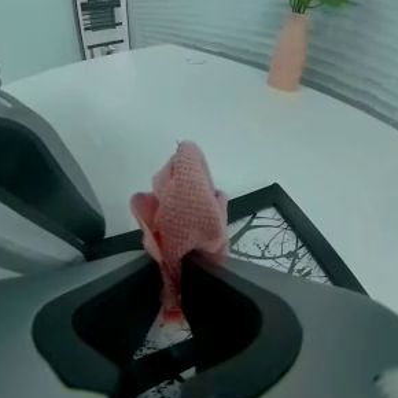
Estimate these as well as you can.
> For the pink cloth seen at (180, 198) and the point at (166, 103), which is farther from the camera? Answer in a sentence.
I think the point at (166, 103).
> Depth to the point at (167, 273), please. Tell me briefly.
Approximately 10.7 centimeters.
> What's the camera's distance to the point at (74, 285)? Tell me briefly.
Around 6.5 centimeters.
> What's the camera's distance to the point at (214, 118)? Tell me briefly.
24.3 centimeters, roughly.
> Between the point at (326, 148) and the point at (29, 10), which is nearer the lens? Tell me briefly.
Going with the point at (326, 148).
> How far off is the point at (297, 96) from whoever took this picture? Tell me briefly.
Depth: 30.5 centimeters.
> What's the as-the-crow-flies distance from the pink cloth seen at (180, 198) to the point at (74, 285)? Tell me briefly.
~6.1 centimeters
